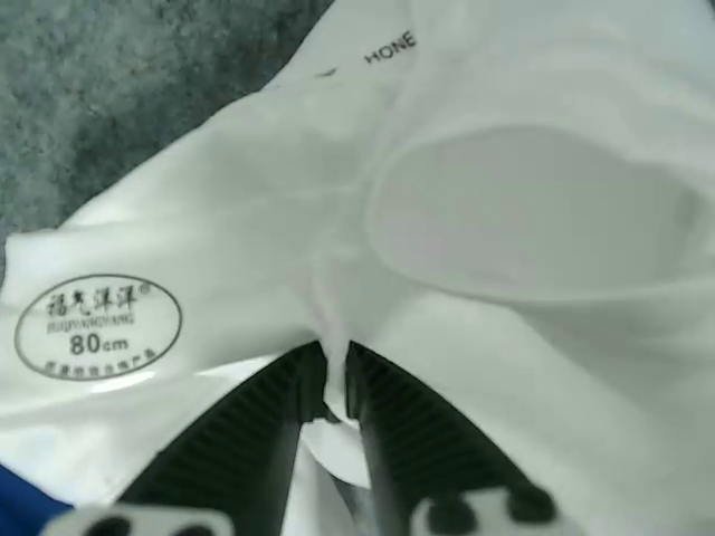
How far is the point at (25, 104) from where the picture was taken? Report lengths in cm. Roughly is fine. 14 centimetres
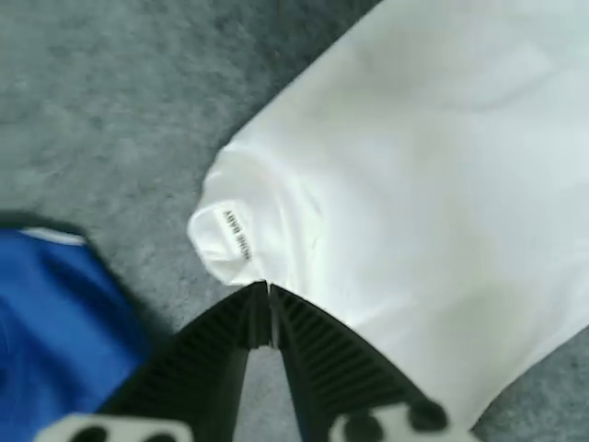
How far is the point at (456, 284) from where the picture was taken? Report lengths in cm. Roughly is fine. 22 centimetres
